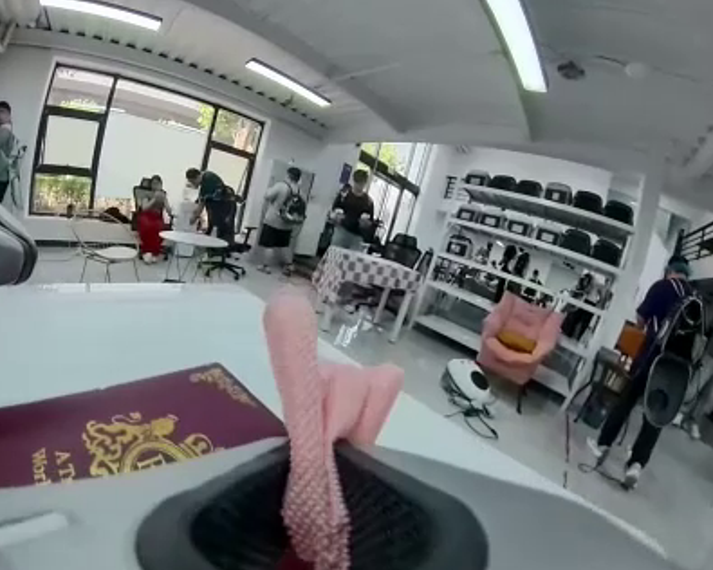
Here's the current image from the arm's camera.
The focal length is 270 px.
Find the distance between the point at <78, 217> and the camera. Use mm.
2762 millimeters

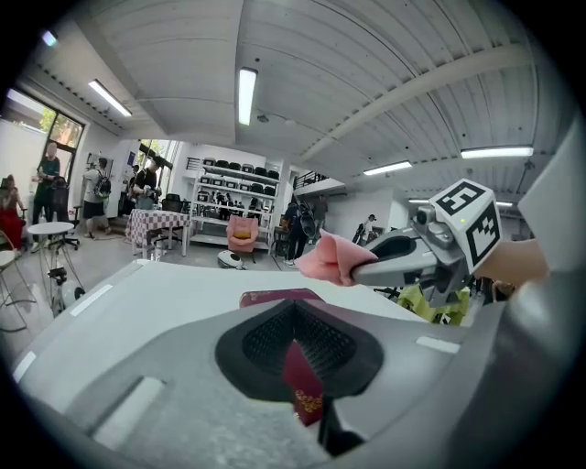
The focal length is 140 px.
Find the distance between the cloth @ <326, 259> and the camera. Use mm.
169 millimeters

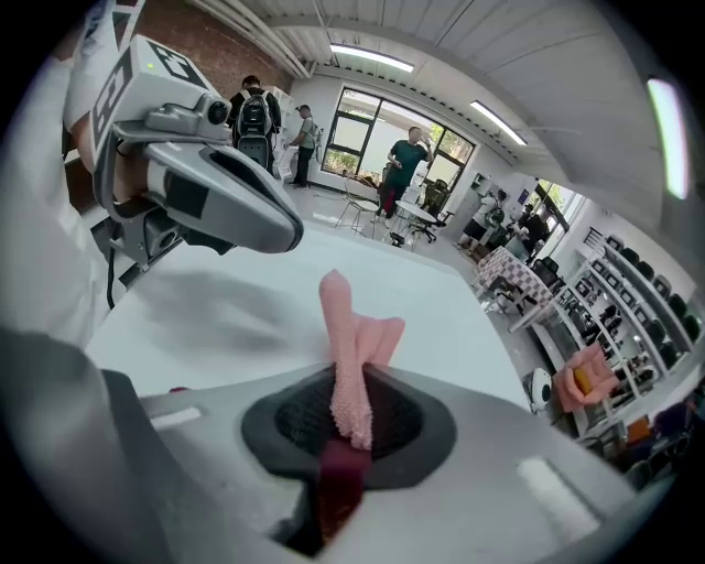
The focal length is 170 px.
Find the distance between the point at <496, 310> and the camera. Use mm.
2158 millimeters

